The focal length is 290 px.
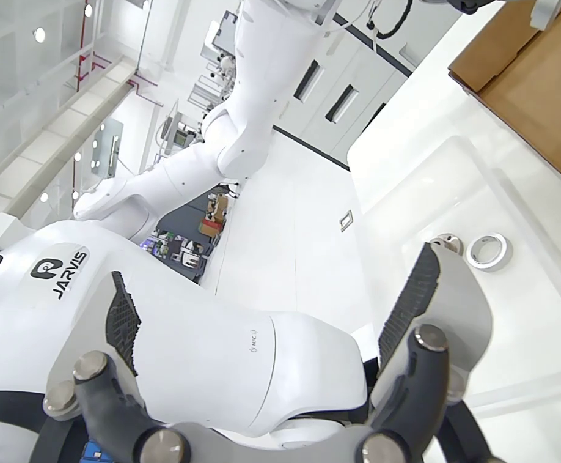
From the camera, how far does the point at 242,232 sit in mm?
4262

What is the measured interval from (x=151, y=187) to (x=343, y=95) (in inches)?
26.96

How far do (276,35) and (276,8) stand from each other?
3.0cm

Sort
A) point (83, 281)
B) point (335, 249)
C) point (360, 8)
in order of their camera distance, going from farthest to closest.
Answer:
point (335, 249), point (360, 8), point (83, 281)

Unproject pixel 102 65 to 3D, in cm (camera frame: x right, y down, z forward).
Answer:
(-351.4, -325.7, 581.8)

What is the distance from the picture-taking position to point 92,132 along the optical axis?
17.374 feet

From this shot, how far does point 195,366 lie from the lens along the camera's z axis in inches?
15.92

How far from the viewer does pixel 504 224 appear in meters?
0.367

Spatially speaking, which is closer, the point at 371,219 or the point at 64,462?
the point at 64,462

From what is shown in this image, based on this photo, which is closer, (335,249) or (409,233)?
(409,233)

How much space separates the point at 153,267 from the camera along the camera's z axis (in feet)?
1.474

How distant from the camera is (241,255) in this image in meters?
3.869

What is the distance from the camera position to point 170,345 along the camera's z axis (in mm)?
395

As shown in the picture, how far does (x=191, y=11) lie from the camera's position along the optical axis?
5.050m

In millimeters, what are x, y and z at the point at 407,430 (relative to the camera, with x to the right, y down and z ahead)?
(27, 42, 58)

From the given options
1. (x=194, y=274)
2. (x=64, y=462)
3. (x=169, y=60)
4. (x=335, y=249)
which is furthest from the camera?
(x=169, y=60)

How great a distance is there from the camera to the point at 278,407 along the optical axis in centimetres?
43.8

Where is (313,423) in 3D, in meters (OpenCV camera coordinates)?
(0.051, 0.320, 0.462)

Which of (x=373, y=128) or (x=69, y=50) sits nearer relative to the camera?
(x=373, y=128)

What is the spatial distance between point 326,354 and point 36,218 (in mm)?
6052

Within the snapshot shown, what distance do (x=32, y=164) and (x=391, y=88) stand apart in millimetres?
5508

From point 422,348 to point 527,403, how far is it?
32.1 centimetres

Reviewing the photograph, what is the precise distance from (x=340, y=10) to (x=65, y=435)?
96.4 centimetres
